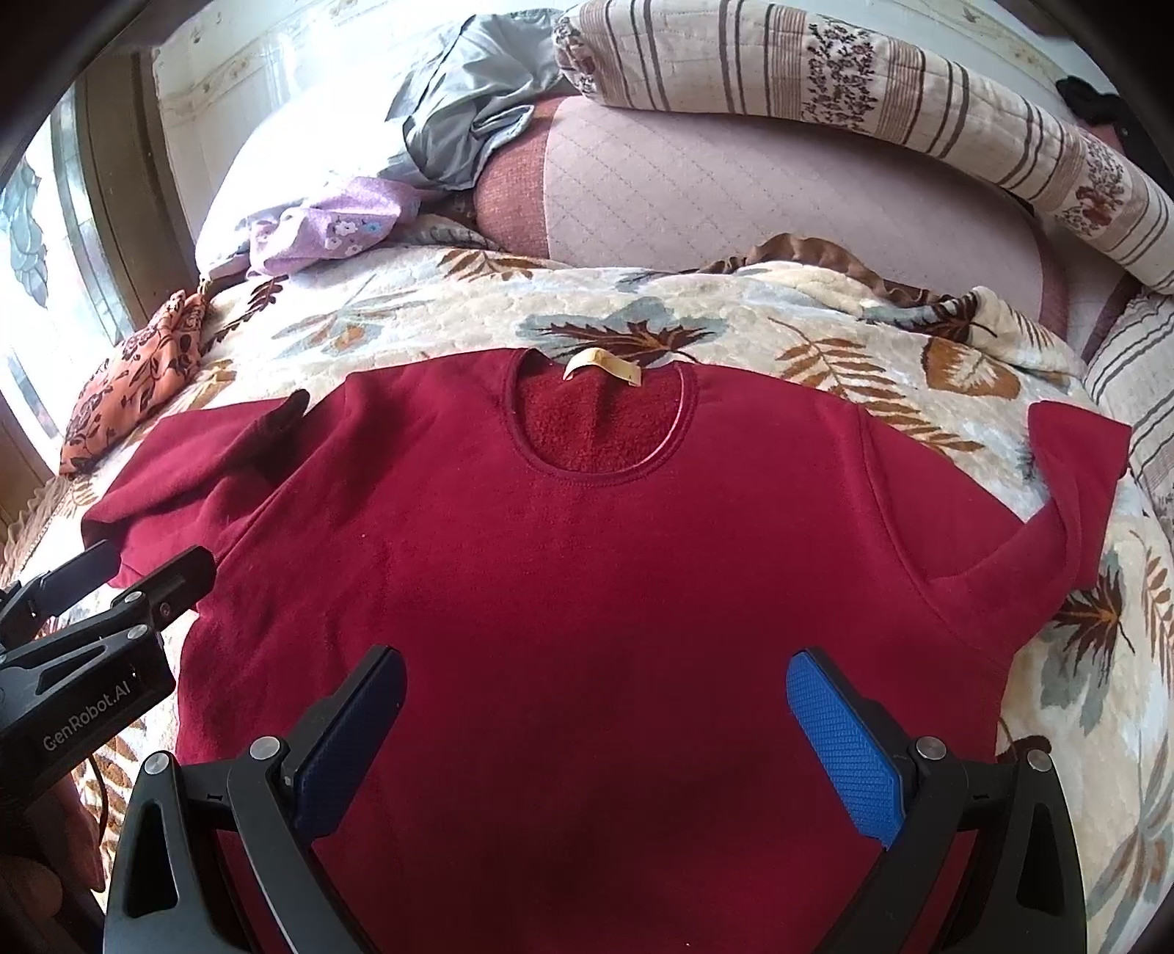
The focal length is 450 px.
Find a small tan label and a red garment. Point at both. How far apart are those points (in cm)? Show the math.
Small tan label: at (621, 369), depth ≈ 26.0 cm
Red garment: at (596, 770), depth ≈ 13.5 cm
Difference in the image plane ≈ 17.4 cm
Depth difference = 26.0 - 13.5 = 12.5 cm
Distance = √(difference in the image plane² + depth difference²) = √(17.4² + 12.5²) = 21.4 cm
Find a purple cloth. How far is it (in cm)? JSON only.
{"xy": [352, 216], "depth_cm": 34.8}
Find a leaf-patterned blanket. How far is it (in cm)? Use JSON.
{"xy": [952, 372], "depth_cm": 29.6}
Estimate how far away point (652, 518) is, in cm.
20.0
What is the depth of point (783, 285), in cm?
35.9
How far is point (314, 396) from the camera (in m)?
0.28
